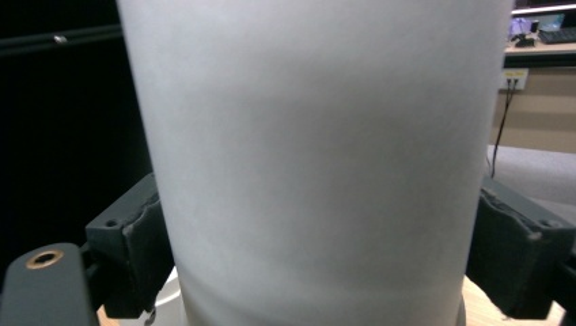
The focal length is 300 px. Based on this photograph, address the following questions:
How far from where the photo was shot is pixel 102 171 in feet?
3.386

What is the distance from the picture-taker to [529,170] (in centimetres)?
169.6

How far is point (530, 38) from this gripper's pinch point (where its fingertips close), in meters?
1.559

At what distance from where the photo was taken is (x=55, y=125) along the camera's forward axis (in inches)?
34.87

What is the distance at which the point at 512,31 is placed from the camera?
4.416ft

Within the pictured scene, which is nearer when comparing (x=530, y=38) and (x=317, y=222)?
(x=317, y=222)

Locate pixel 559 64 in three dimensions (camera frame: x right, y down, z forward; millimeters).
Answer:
(758, -274, 819)

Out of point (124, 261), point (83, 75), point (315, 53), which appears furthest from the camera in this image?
point (83, 75)

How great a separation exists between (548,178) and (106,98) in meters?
2.159

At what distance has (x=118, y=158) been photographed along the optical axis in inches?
42.14

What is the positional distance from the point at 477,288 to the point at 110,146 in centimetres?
111.2

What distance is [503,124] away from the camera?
4.130 ft

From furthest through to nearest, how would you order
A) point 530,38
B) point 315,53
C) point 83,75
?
point 530,38 → point 83,75 → point 315,53

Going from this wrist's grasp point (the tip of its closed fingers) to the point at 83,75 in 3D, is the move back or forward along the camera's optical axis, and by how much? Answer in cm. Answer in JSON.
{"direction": "forward", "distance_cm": 81.3}

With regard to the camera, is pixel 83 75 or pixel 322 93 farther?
pixel 83 75

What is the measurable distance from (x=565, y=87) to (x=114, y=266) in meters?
1.555

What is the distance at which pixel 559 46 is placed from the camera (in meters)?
1.092

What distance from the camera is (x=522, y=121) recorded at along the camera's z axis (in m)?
1.234

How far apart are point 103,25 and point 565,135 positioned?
176.4 centimetres

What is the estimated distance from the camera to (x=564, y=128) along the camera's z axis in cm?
117.4

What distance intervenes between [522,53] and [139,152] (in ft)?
4.316

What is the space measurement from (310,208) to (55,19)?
111.7cm

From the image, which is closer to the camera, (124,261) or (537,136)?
(124,261)

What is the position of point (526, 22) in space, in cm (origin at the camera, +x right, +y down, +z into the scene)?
(107.3, -62.9, 131.5)

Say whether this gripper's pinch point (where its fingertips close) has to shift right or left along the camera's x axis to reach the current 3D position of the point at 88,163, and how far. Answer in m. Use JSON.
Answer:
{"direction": "left", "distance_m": 0.675}

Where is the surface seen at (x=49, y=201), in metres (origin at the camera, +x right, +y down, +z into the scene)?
(-0.742, 0.122, 0.914)

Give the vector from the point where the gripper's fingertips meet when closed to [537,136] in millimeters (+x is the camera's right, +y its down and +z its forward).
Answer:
(1042, -116, 1117)
